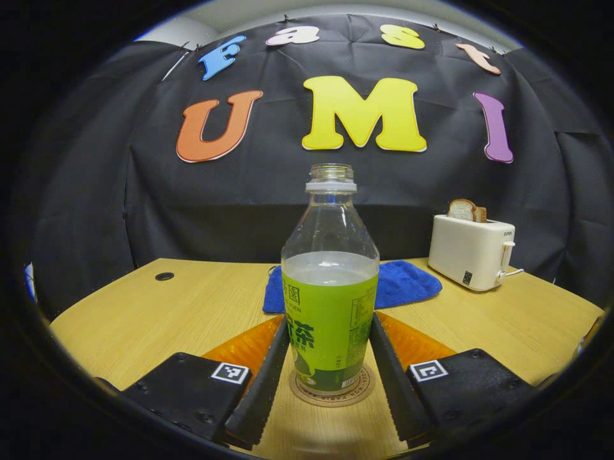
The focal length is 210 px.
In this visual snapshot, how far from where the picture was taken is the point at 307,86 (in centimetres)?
45.3

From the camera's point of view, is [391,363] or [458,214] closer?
[391,363]

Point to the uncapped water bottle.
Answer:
[329, 280]

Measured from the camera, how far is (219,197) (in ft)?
1.670

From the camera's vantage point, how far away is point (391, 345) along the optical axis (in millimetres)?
82

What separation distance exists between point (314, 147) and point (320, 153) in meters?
0.022

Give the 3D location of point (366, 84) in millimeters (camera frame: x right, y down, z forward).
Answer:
(155, -479, 427)

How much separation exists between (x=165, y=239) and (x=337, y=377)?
67.2 centimetres

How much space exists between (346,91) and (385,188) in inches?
13.30

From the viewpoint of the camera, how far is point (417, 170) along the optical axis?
45.1 cm

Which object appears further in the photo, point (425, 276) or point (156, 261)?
point (156, 261)

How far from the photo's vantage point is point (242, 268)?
494 millimetres

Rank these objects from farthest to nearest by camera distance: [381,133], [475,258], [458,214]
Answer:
1. [381,133]
2. [458,214]
3. [475,258]

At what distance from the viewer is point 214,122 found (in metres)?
0.503

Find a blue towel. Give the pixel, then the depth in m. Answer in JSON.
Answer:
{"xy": [403, 284], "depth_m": 0.328}

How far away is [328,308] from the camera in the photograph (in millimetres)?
88

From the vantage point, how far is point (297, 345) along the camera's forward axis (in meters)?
0.102

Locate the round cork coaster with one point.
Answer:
(334, 398)

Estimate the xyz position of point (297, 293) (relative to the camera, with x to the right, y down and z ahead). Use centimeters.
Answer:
(-0.5, 3.4, 9.3)

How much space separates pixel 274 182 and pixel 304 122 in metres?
0.201

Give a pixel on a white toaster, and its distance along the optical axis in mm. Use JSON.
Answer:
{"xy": [472, 250], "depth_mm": 285}
